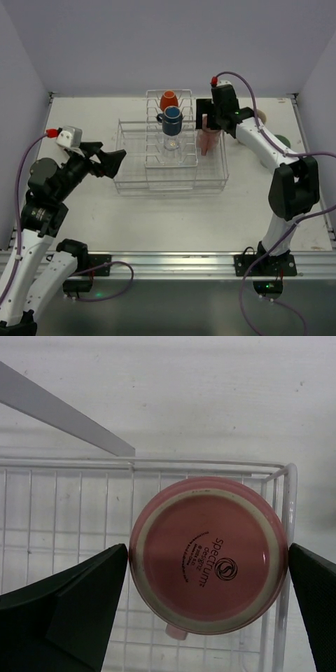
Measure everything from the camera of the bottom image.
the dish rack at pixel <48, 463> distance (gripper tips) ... 25cm
